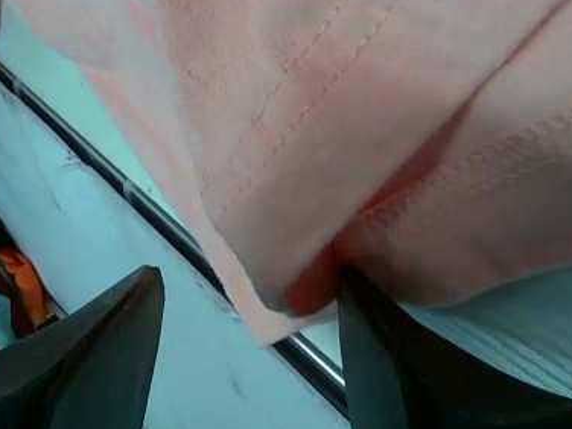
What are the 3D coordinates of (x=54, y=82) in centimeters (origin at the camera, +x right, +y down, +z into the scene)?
(-9.5, -5.4, 24.2)

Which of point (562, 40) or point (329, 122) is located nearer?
point (562, 40)

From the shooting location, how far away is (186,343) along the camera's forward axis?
30.3 centimetres

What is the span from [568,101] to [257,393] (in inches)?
8.06

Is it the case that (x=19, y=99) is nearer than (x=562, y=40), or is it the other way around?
(x=562, y=40)

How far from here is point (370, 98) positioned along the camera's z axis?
0.10 m

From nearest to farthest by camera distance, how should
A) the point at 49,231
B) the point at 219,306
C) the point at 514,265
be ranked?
the point at 514,265, the point at 219,306, the point at 49,231

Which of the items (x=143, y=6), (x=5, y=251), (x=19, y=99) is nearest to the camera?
(x=143, y=6)

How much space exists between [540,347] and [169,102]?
115mm

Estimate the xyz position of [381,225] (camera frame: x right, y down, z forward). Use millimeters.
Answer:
(20, 2, 125)

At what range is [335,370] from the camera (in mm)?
187

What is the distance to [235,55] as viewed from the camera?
0.12 metres

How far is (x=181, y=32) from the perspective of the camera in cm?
11.7

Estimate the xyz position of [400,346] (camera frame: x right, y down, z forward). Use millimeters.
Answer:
(18, 21, 94)

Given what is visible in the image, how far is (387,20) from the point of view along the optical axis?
0.09 metres

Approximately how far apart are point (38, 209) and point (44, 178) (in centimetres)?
9.3

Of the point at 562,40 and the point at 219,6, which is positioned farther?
the point at 219,6

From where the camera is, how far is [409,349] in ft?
0.30

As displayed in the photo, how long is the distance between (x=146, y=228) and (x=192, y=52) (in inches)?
5.30

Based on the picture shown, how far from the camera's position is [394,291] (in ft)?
0.44

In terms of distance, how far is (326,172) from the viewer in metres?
0.11

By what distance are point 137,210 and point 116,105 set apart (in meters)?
0.06

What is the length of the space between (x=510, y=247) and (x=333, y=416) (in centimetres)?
11.6
